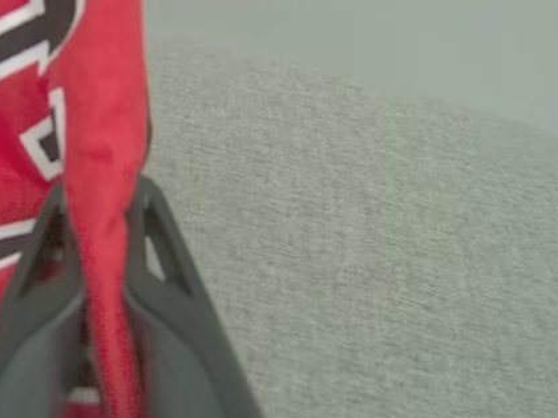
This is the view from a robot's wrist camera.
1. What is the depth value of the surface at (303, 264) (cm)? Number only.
21.0
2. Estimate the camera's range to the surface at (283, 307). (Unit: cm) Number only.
19.6
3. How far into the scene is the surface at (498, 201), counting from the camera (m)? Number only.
0.274
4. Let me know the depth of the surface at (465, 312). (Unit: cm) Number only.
22.8
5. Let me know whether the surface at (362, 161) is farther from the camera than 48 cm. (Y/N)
N
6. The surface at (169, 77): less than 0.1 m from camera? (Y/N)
N
